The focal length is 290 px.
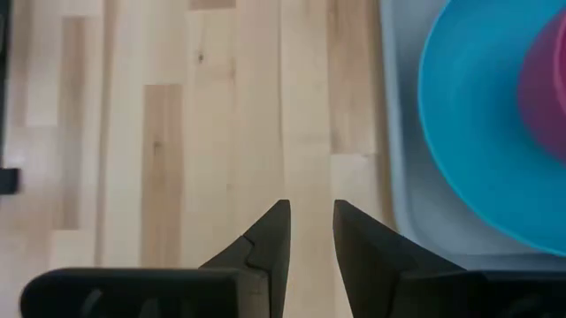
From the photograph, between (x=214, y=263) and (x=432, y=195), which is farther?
(x=432, y=195)

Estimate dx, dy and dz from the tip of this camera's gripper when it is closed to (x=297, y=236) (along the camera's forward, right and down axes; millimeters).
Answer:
(145, 2, 48)

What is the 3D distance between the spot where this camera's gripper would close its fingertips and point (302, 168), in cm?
15.1

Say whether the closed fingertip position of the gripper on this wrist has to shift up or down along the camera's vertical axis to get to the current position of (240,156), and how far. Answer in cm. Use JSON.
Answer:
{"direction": "up", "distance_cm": 2.3}

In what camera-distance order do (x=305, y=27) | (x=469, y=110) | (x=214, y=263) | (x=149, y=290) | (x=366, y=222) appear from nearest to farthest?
(x=149, y=290)
(x=214, y=263)
(x=366, y=222)
(x=469, y=110)
(x=305, y=27)

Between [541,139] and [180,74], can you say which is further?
[180,74]

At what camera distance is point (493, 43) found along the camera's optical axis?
0.250 meters

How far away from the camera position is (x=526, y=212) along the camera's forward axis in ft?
0.740

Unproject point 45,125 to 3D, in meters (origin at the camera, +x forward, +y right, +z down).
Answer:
(0.276, -0.231, -0.034)

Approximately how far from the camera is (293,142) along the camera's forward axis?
0.262 meters

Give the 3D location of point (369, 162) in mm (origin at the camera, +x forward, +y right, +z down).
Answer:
(257, 76, 1)

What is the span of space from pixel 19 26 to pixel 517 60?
1.552ft

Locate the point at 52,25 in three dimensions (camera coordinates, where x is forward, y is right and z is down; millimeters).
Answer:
(284, -231, -136)

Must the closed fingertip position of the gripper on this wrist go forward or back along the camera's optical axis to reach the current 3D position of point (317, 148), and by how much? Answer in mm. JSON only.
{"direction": "forward", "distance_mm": 151}

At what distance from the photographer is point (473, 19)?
247mm

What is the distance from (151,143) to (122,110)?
44 mm

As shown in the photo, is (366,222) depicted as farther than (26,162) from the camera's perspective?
No

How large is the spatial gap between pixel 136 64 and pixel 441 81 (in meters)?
0.281

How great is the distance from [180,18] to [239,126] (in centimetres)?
12.4

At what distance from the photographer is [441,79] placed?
0.244 m

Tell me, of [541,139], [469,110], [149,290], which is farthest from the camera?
[469,110]

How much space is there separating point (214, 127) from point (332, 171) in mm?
116

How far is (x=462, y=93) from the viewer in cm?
24.7

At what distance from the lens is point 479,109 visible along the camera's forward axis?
24.5 centimetres

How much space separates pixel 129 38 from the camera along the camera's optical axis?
279 millimetres

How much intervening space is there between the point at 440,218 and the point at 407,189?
41mm

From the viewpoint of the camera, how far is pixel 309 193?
25.7 cm
